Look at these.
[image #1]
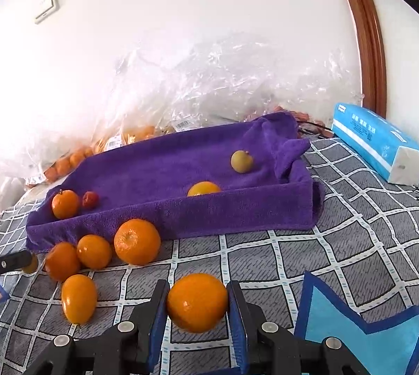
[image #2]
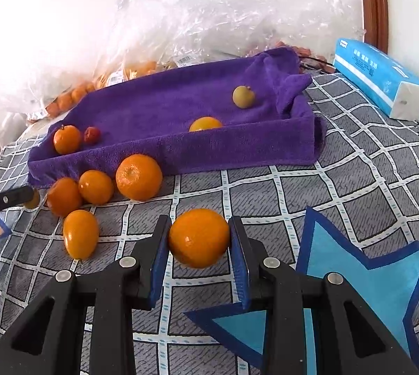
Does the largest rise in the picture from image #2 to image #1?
no
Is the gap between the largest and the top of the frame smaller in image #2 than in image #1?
yes
